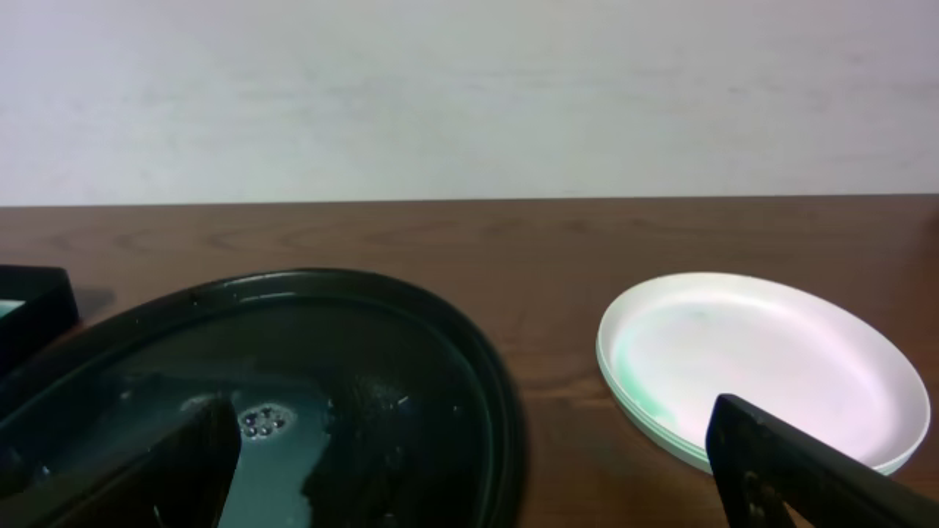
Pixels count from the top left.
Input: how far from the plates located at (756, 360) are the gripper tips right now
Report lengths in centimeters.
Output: 31.3 cm
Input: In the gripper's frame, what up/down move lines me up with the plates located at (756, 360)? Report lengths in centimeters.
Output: down: 12.8 cm
